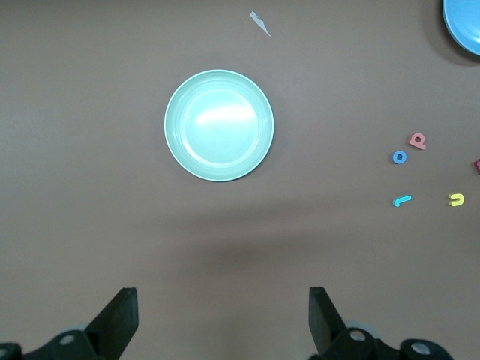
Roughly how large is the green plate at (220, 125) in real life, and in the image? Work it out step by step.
Actual size ≈ 19.9 cm
Opposite edges: (219, 70), (219, 181)
Apparent size = 181 - 70 = 111 px
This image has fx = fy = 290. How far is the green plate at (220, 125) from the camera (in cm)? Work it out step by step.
Distance = focal length * actual size / apparent size = 290 * 19.9 / 111 = 52.0 cm
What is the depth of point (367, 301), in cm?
58.3
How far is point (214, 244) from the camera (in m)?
0.57
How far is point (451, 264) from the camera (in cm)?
57.0
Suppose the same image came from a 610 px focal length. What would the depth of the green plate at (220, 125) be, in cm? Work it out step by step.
Distance = focal length * actual size / apparent size = 610 * 19.9 / 111 = 109.4 cm
